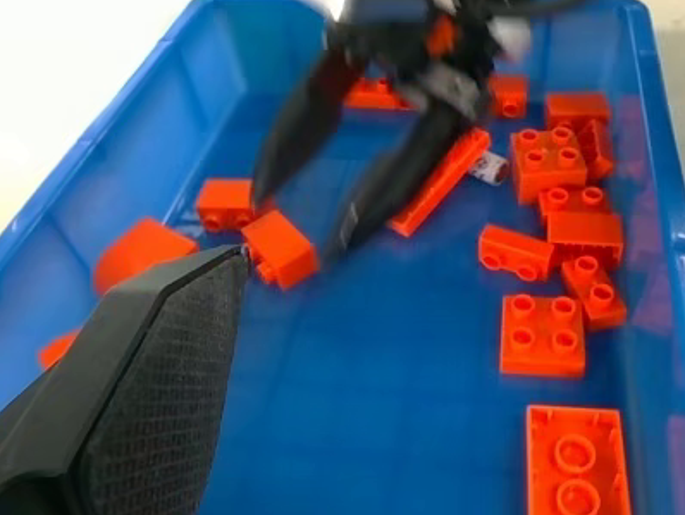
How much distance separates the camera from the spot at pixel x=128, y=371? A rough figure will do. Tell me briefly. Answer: Roughly 3 in.
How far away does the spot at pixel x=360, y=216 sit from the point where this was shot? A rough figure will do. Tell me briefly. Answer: Approximately 10 in.
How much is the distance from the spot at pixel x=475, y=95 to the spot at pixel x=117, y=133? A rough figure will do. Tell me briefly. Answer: Estimated: 6 in.
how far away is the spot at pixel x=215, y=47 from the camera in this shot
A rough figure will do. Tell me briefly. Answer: Roughly 14 in.
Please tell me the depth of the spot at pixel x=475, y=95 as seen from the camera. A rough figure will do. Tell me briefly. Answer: Roughly 10 in from the viewpoint.
